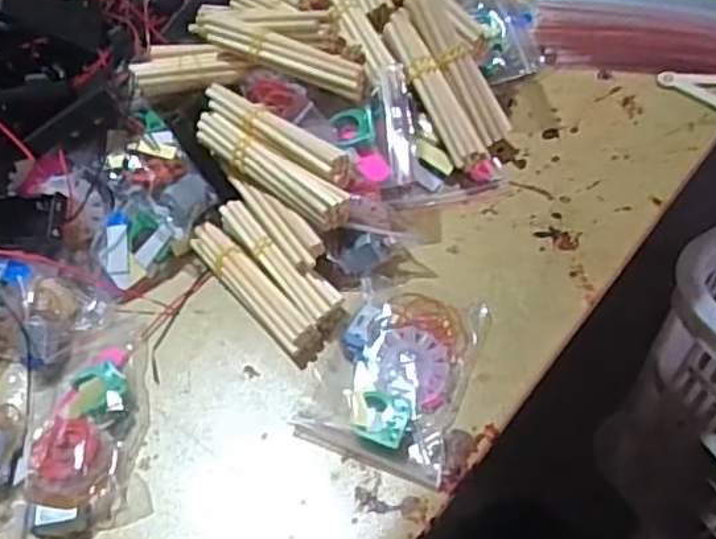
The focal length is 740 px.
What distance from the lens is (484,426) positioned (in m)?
0.371

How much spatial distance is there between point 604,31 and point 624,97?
0.048 meters

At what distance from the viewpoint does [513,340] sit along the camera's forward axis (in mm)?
398

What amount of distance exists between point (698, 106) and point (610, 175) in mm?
85

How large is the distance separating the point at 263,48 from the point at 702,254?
334mm

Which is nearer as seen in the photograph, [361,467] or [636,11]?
[361,467]

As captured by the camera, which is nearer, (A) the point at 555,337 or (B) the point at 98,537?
(B) the point at 98,537

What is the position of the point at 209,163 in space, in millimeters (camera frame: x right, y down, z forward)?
(-90, -64, 442)

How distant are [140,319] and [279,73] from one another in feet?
0.553

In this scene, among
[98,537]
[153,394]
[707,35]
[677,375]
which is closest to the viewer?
[98,537]

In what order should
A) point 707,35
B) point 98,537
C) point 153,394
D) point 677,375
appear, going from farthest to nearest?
point 677,375
point 707,35
point 153,394
point 98,537

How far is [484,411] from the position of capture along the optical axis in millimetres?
376

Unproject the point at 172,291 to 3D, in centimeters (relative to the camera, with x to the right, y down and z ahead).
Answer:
(-11.0, 1.3, 43.4)

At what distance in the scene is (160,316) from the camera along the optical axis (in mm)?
424

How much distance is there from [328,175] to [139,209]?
0.117 meters

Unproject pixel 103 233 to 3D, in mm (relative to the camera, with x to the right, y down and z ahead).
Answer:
(-151, -22, 434)

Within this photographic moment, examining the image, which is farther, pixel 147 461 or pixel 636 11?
pixel 636 11

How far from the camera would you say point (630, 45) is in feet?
1.640

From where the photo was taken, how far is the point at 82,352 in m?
0.416

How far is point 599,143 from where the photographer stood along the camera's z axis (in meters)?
0.473

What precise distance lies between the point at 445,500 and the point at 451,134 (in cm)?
21.4

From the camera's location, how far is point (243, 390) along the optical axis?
0.395m

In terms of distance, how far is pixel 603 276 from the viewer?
412 mm
